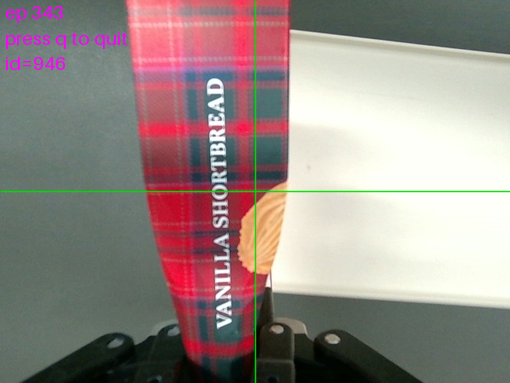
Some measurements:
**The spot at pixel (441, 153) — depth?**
It's 34.6 cm away.

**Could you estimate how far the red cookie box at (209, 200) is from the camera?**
Close to 8.6 cm.

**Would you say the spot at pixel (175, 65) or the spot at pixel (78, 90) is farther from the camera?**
Farther: the spot at pixel (78, 90)

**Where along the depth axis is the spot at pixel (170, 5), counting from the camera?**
Estimated at 7.6 cm.

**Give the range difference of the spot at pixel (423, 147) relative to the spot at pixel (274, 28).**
The gap is 26.6 cm.

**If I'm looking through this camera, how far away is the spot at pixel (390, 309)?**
Around 37.5 cm.

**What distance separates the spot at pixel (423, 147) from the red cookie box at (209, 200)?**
32.4 cm or so.

